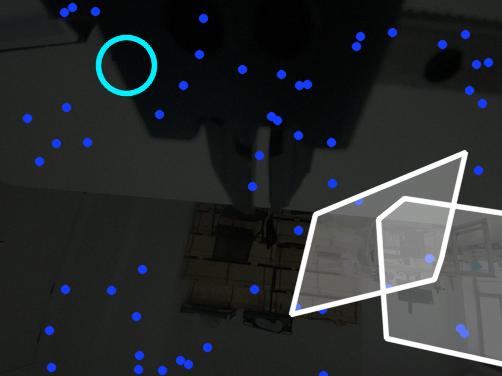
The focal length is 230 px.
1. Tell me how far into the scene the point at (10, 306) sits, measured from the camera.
1.66 m.
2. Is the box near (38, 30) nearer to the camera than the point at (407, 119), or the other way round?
The box near (38, 30).
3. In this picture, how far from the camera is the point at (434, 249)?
3.19 m.
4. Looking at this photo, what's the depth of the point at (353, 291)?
2.39 m.
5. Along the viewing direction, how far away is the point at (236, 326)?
2.45 m.
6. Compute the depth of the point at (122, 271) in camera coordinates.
2.18 m.
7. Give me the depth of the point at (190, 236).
2.44 m.
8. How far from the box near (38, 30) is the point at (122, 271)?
2.51 m.
